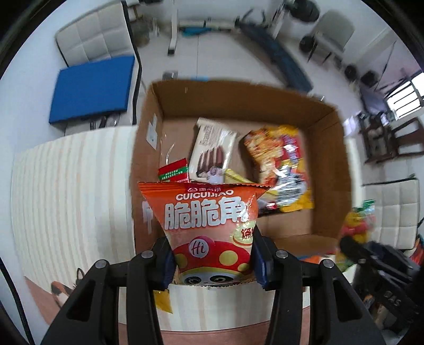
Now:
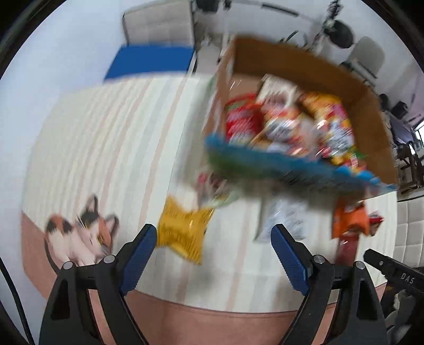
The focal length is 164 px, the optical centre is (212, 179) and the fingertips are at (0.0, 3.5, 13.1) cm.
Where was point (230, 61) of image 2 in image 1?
[153, 117]
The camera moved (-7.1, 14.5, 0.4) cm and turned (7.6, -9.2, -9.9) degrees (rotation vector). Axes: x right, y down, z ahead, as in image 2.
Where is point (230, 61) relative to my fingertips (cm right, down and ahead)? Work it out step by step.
In image 1: (153, 117)
Lens distortion: too large to triangulate
Depth by eye ~ 23.3 cm
Right of the camera ~ 3.2 cm
Down from the camera ~ -20.6 cm
From the fingertips = (right, down, depth) - fingertips = (3.2, -20.6, 23.3) - (0.0, 3.5, 13.1) = (3.2, -24.1, 10.2) cm
Between the fingers? no
